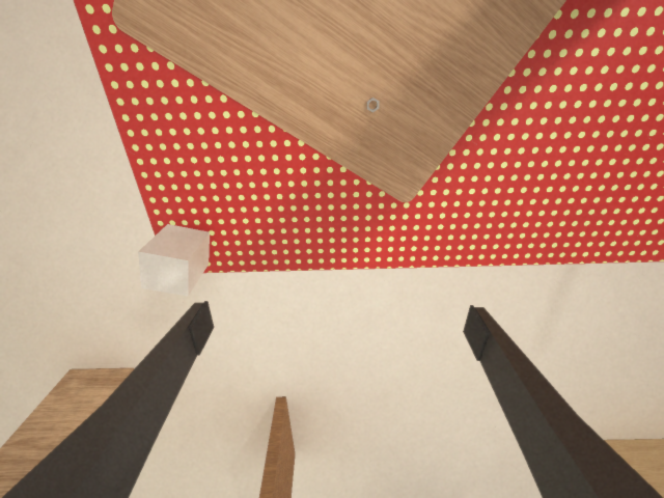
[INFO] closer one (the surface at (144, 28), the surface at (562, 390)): the surface at (144, 28)
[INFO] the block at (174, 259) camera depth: 0.27 m
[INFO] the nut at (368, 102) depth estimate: 0.25 m
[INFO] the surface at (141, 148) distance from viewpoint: 0.27 m
